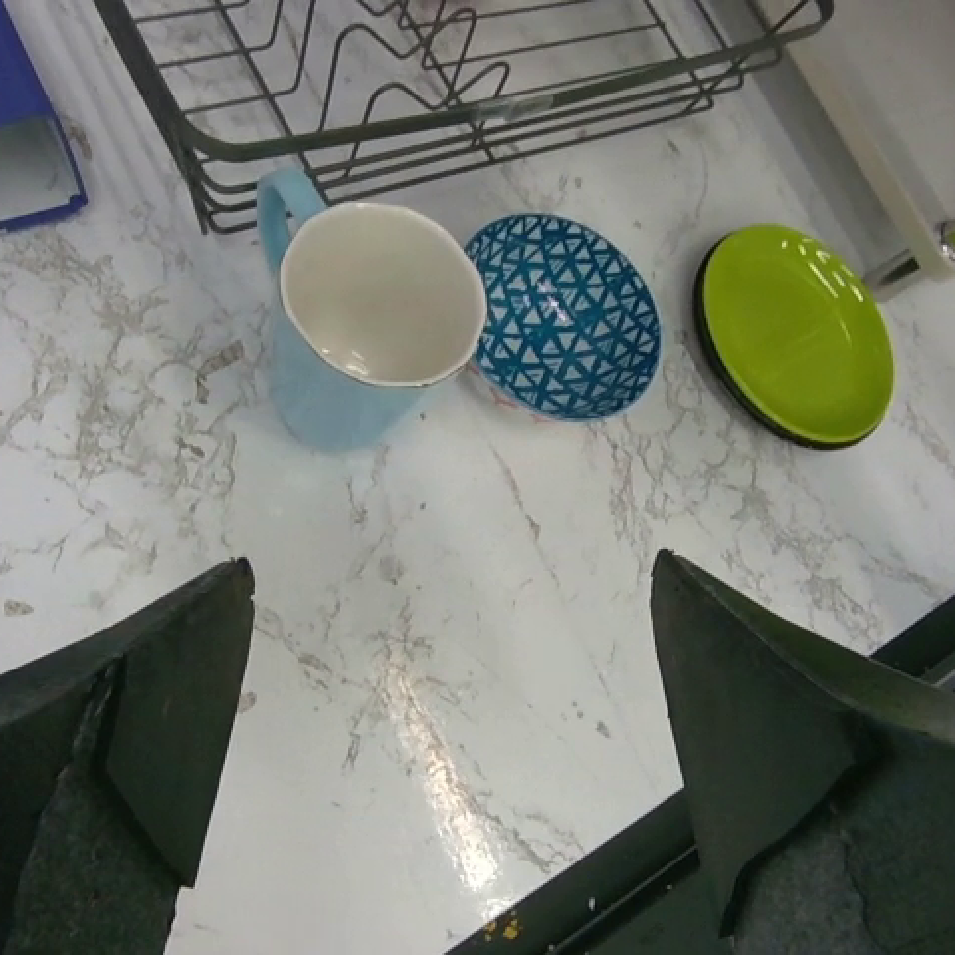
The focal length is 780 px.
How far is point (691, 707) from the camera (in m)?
0.12
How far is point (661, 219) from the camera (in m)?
0.52
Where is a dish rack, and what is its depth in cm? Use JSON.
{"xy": [382, 94], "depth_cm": 47.2}
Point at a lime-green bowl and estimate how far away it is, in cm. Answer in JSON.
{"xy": [798, 337], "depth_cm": 51.7}
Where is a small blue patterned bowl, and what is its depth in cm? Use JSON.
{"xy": [570, 347], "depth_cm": 44.9}
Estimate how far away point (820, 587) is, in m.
0.48
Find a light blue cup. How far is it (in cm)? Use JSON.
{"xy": [382, 303], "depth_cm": 34.3}
